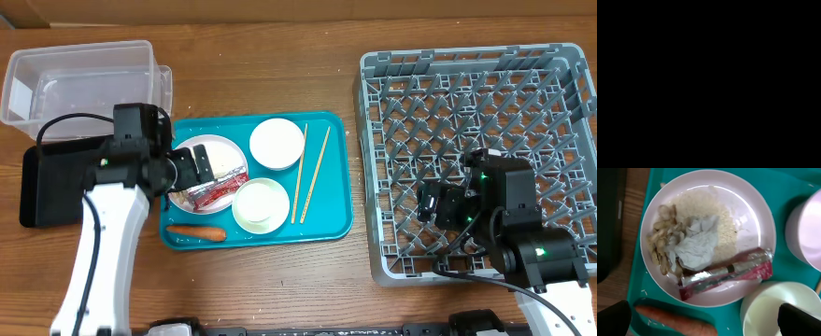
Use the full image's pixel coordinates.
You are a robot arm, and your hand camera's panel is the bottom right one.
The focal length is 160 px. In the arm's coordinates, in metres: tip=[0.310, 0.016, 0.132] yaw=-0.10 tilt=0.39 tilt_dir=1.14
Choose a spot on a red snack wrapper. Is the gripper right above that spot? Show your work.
Red snack wrapper: pixel (728, 275)
Spot straight below the gripper: (694, 277)
Offset right in the image ≈ 0.042 m
Offset up in the image ≈ -0.001 m
Image right, in the arm's axes = (cos(yaw), sin(yaw)) = (cos(-0.10), sin(-0.10)) = (0.995, -0.100)
Image up, in the arm's axes = (-sin(yaw), cos(yaw)) = (0.100, 0.995)
Move = offset right × image right + offset up × image up = 0.042 × (0.995, -0.100) + (-0.001) × (0.100, 0.995) = (0.042, -0.005) m
Target = tip + move = (0.310, 0.016) + (0.042, -0.005) = (0.352, 0.011) m
Length of the move = √(0.042² + (-0.005)²) = 0.042 m
Lined up (within 0.02 m)? 0.042 ≥ 0.02, so no
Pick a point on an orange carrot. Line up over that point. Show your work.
Orange carrot: pixel (676, 323)
Spot straight below the gripper: (694, 277)
Offset right in the image ≈ -0.023 m
Offset up in the image ≈ -0.076 m
Image right, in the arm's axes = (cos(yaw), sin(yaw)) = (cos(-0.10), sin(-0.10)) = (0.995, -0.100)
Image up, in the arm's axes = (-sin(yaw), cos(yaw)) = (0.100, 0.995)
Move = offset right × image right + offset up × image up = -0.023 × (0.995, -0.100) + (-0.076) × (0.100, 0.995) = (-0.030, -0.073) m
Target = tip + move = (0.310, 0.016) + (-0.030, -0.073) = (0.280, -0.057) m
Length of the move = √((-0.030)² + (-0.073)²) = 0.079 m
Already lined up (within 0.02 m)? 0.079 ≥ 0.02, so no
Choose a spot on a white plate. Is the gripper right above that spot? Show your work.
White plate: pixel (762, 221)
Spot straight below the gripper: (694, 277)
Offset right in the image ≈ 0.101 m
Offset up in the image ≈ 0.070 m
Image right, in the arm's axes = (cos(yaw), sin(yaw)) = (cos(-0.10), sin(-0.10)) = (0.995, -0.100)
Image up, in the arm's axes = (-sin(yaw), cos(yaw)) = (0.100, 0.995)
Move = offset right × image right + offset up × image up = 0.101 × (0.995, -0.100) + 0.070 × (0.100, 0.995) = (0.107, 0.060) m
Target = tip + move = (0.310, 0.016) + (0.107, 0.060) = (0.417, 0.076) m
Length of the move = √(0.107² + 0.060²) = 0.123 m
Lined up (within 0.02 m)? 0.123 ≥ 0.02, so no
